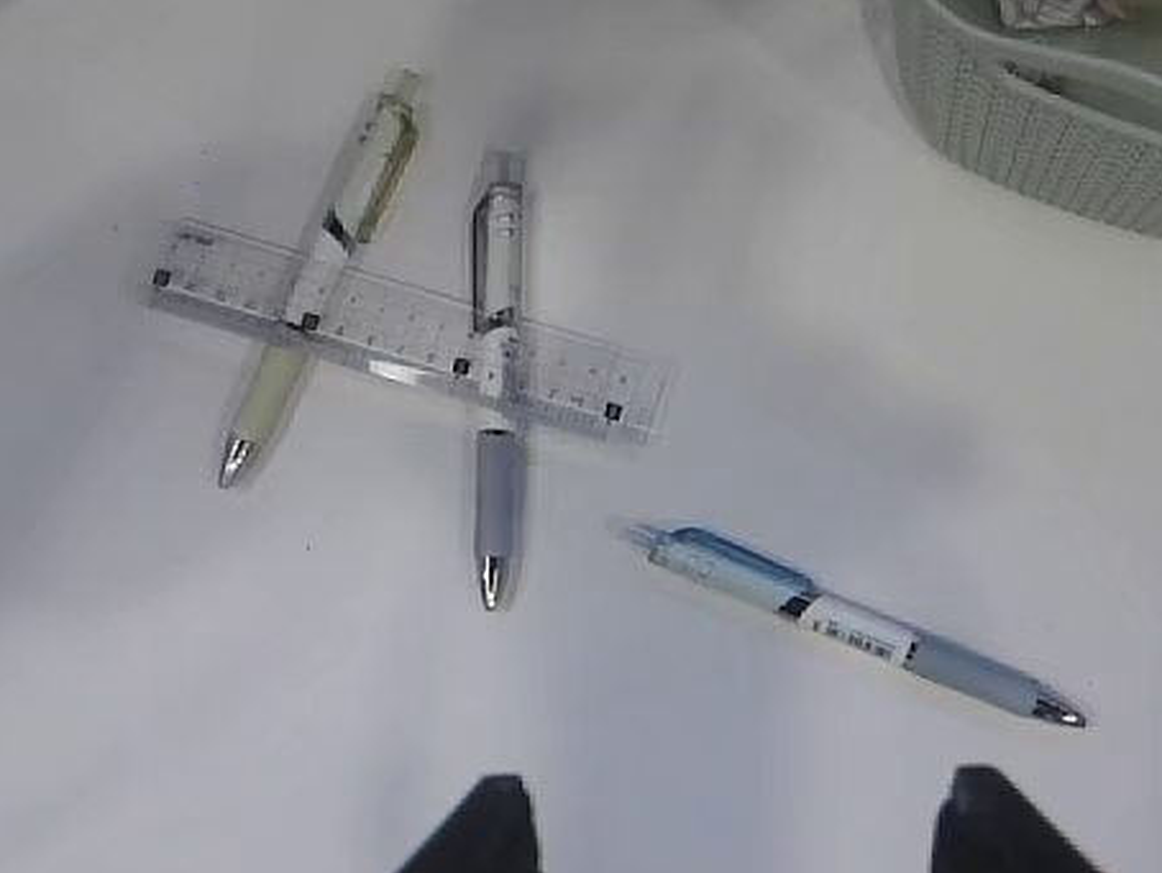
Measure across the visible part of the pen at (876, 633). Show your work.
True size ≈ 14.8 cm
Edge pixels: (631, 525), (1082, 725)
Size in pixels = √((1082 − 631)² + (725 − 525)²) = 493 px
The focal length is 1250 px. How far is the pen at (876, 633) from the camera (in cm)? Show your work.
Depth = focal length × true size / size in pixels = 1250 × 14.8 / 493 = 37.5 cm
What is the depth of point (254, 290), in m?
0.403
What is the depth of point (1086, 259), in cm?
40.3
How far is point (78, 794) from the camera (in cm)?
37.8
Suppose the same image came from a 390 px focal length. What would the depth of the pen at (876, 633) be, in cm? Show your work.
Depth = focal length × true size / size in pixels = 390 × 14.8 / 493 = 11.7 cm
